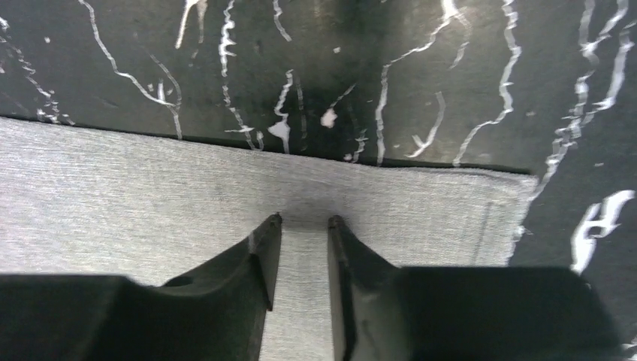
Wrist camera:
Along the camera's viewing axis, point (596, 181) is 12.9 cm out.
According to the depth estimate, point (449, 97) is 12.1 cm from the camera.
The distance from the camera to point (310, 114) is 13.1 cm.
